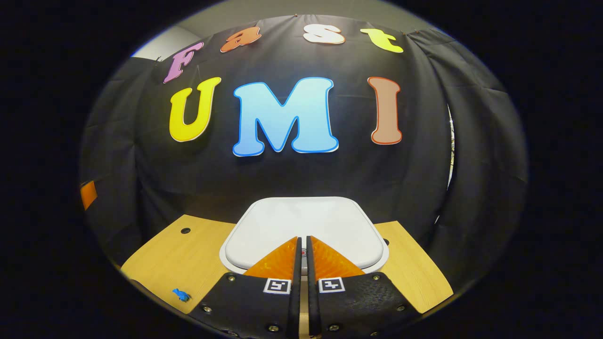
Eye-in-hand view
Tell me how far into the scene the point at [192, 142] sits, measured from the camera.
a) 10 inches
b) 19 inches
Answer: b
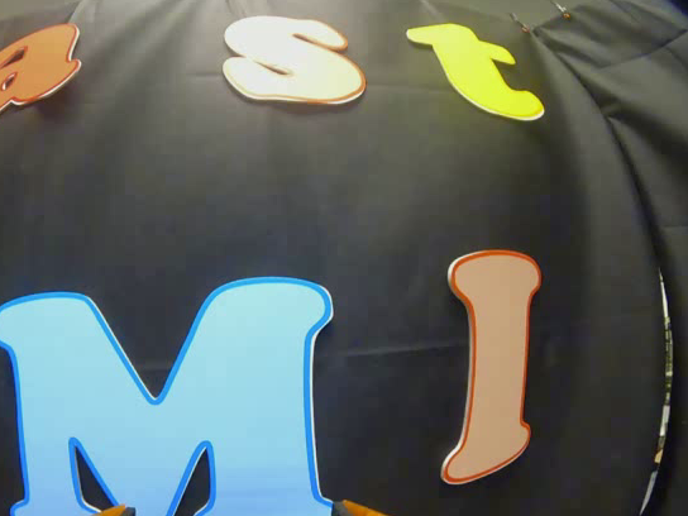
Tell me how far into the scene the point at [471, 258] sits, measured from the camera.
a) 17 inches
b) 49 inches
c) 29 inches
Answer: a
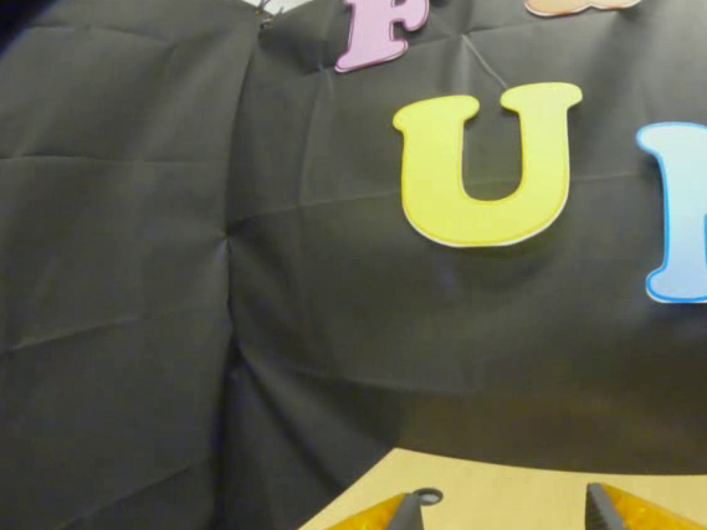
Tell me how far into the scene the point at [232, 225] sits, measured from the camera.
a) 24 inches
b) 38 inches
c) 10 inches
d) 15 inches
Answer: b
